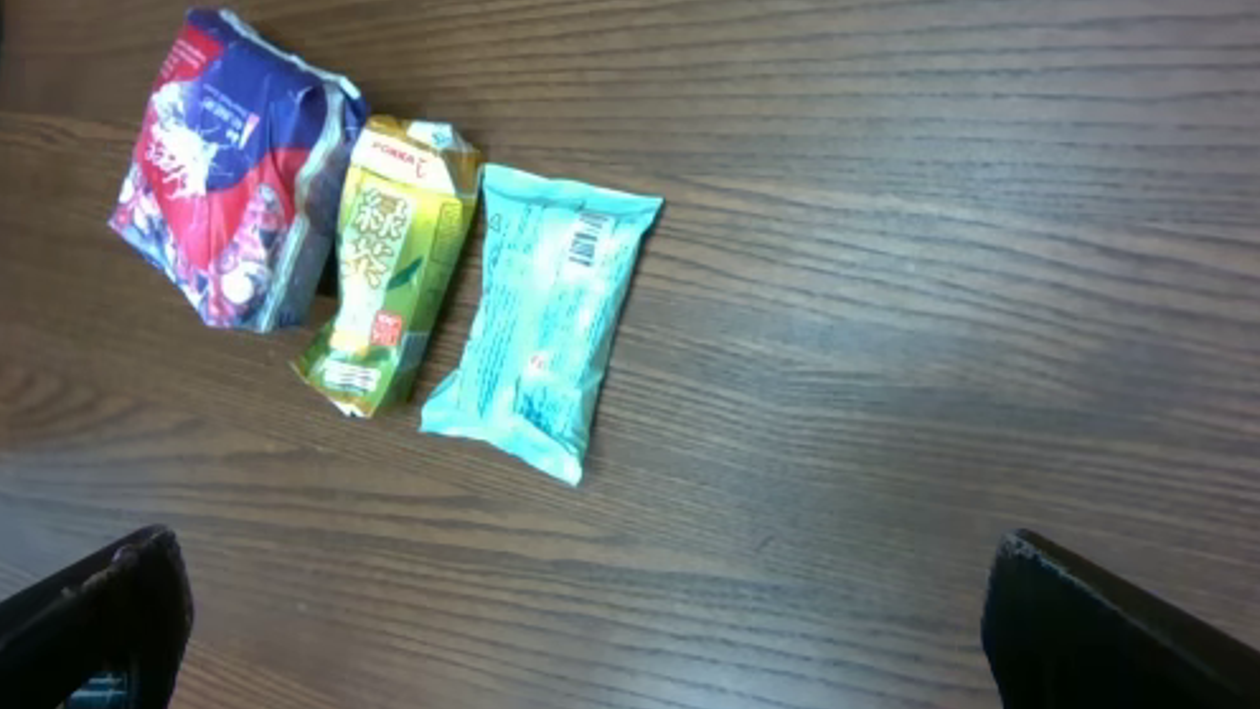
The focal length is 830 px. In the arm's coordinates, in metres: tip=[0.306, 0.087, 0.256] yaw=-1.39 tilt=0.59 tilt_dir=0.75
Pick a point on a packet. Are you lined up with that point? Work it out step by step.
Packet: pixel (514, 402)
Where the gripper would land: (802, 390)
Gap right in the picture ≈ -0.123 m
Gap up in the picture ≈ -0.008 m
Picture right, in the arm's axes = (cos(yaw), sin(yaw)) = (cos(-1.39), sin(-1.39)) = (0.180, -0.984)
Picture up, in the arm's axes = (-sin(yaw), cos(yaw)) = (0.984, 0.180)
Move = gap right × picture right + gap up × picture up = -0.123 × (0.180, -0.984) + (-0.008) × (0.984, 0.180) = (-0.030, 0.120) m
Target = tip + move = (0.306, 0.087) + (-0.030, 0.120) = (0.276, 0.207) m
Length of the move = √((-0.030)² + 0.120²) = 0.124 m
Lined up (within 0.02 m)? 0.124 ≥ 0.02, so no
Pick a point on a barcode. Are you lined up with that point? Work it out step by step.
Barcode: pixel (593, 222)
Where the gripper would land: (802, 390)
Gap right in the picture ≈ -0.087 m
Gap up in the picture ≈ 0.072 m
Picture right, in the arm's axes = (cos(yaw), sin(yaw)) = (cos(-1.39), sin(-1.39)) = (0.180, -0.984)
Picture up, in the arm's axes = (-sin(yaw), cos(yaw)) = (0.984, 0.180)
Move = gap right × picture right + gap up × picture up = -0.087 × (0.180, -0.984) + 0.072 × (0.984, 0.180) = (0.055, 0.099) m
Target = tip + move = (0.306, 0.087) + (0.055, 0.099) = (0.361, 0.186) m
Length of the move = √(0.055² + 0.099²) = 0.113 m
Lined up (within 0.02 m)? 0.113 ≥ 0.02, so no
